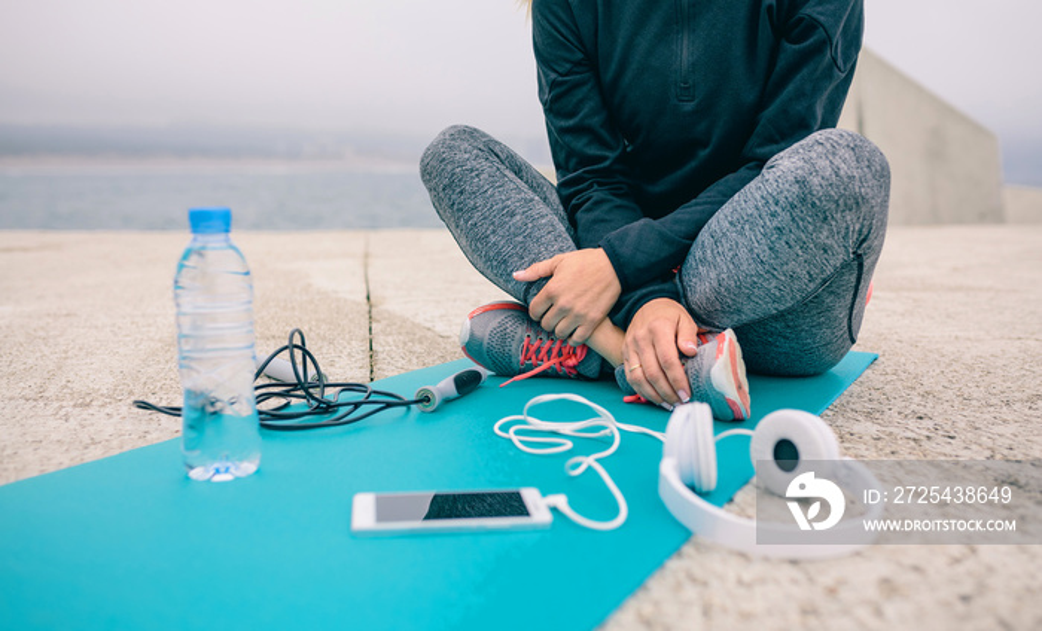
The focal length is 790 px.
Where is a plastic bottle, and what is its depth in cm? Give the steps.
Position in the image: (216, 351)
Opposite edges: (207, 209), (222, 479)
Apparent span = √((222 - 207)² + (479 - 209)²) = 270 px
Physical span ≈ 21.0 cm
Depth = focal length · physical span / apparent span = 790 · 21.0 / 270 = 61.4 cm
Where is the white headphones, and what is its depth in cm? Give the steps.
Position in the image: (771, 472)
Opposite edges: (664, 457), (881, 505)
Apparent span = √((881 - 664)² + (505 - 457)²) = 222 px
Physical span ≈ 14.9 cm
Depth = focal length · physical span / apparent span = 790 · 14.9 / 222 = 53.0 cm
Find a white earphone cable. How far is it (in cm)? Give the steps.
Position in the image: (566, 444)
Opposite edges: (524, 407), (628, 508)
Apparent span = √((628 - 524)² + (508 - 407)²) = 145 px
Physical span ≈ 12.4 cm
Depth = focal length · physical span / apparent span = 790 · 12.4 / 145 = 67.6 cm
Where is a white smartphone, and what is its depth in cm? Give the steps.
Position in the image: (448, 511)
Opposite edges: (352, 514), (548, 509)
Apparent span = √((548 - 352)² + (514 - 509)²) = 196 px
Physical span ≈ 13.0 cm
Depth = focal length · physical span / apparent span = 790 · 13.0 / 196 = 52.4 cm
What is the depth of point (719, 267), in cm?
71.8
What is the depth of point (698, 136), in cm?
83.5
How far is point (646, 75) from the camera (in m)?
0.84
